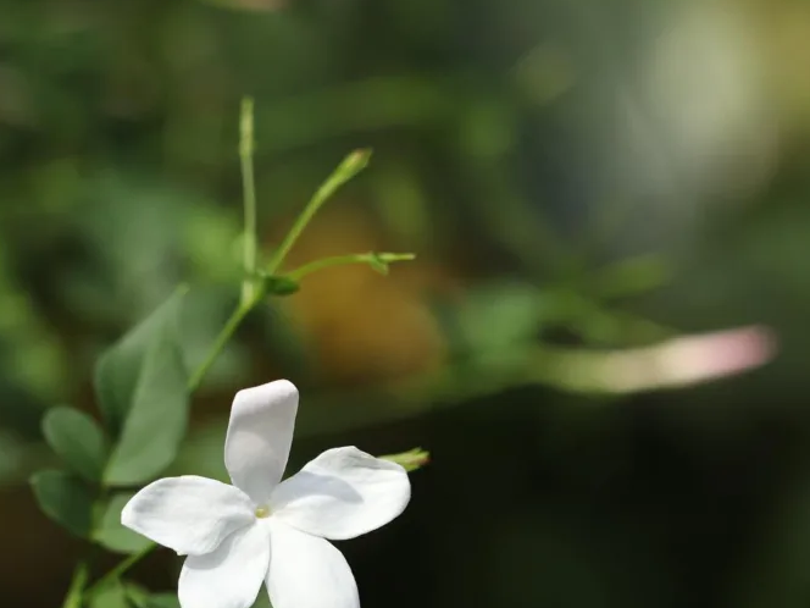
sensor-to-white flower at (270, 525) distance ... 18.5 centimetres.
sensor-to-blurred stem at (248, 188) distance ... 20.6 centimetres.
sensor-to-green leaf at (144, 396) distance ... 20.1 centimetres.
the green leaf at (144, 396) physical width ... 1.0 centimetres.
the blurred stem at (248, 188) real-world length ... 2.1 centimetres.
